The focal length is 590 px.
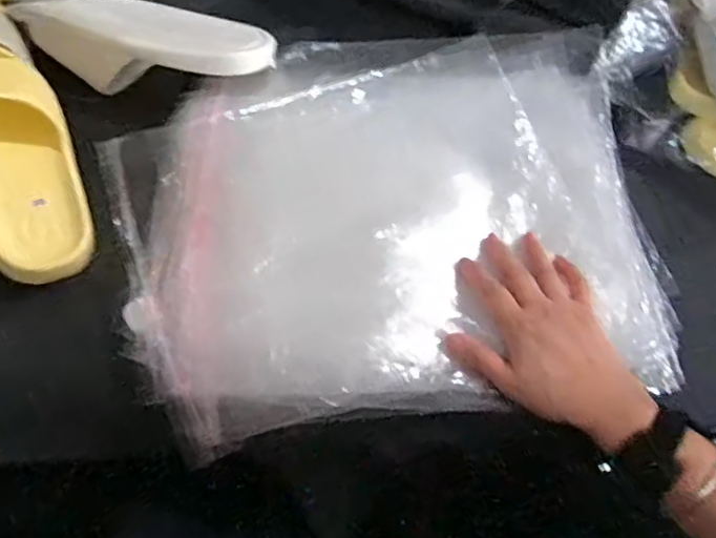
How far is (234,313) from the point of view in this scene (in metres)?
0.472

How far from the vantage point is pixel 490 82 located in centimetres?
57.2

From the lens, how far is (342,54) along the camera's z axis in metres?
0.607

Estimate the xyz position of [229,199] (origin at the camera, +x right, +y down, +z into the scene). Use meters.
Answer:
(-0.112, -0.061, 0.518)

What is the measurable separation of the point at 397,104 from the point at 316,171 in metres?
0.111

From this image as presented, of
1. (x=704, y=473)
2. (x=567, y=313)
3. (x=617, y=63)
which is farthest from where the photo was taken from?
(x=617, y=63)

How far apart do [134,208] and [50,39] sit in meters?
0.253

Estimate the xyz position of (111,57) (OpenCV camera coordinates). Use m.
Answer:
(-0.249, -0.215, 0.599)

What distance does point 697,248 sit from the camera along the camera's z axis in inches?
21.06

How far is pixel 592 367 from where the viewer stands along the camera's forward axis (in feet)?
1.428

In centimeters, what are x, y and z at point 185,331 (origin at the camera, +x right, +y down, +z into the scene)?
(-13.0, 4.7, 45.7)

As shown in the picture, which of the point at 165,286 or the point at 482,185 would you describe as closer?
the point at 165,286

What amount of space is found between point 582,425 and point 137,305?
348 millimetres

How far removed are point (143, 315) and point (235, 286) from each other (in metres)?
0.072

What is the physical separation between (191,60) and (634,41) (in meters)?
0.446

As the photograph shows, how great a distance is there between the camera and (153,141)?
0.531 meters

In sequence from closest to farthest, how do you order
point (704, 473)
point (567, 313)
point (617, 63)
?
point (704, 473)
point (567, 313)
point (617, 63)

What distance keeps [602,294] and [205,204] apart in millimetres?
347

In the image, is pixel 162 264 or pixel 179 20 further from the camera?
pixel 179 20

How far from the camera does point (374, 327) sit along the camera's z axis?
479mm

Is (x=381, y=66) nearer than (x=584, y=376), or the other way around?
(x=584, y=376)

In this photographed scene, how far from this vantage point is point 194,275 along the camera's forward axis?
483 millimetres

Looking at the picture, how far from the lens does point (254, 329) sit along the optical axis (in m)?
0.468
